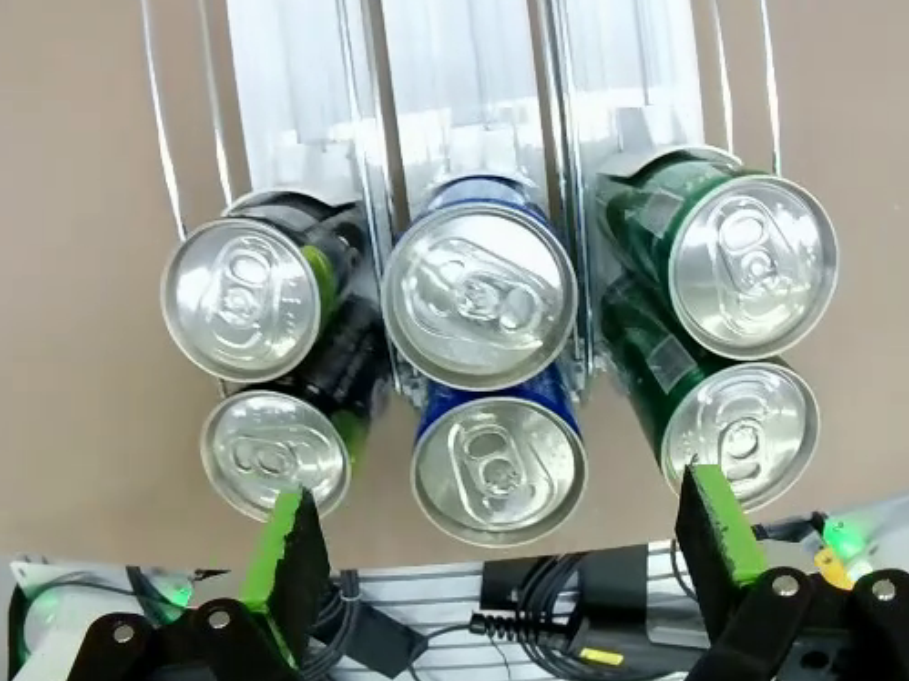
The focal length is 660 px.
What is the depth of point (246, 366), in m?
0.199
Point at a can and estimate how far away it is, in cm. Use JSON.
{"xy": [480, 294], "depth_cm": 17.1}
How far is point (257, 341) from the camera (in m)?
0.196
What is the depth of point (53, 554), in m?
0.390
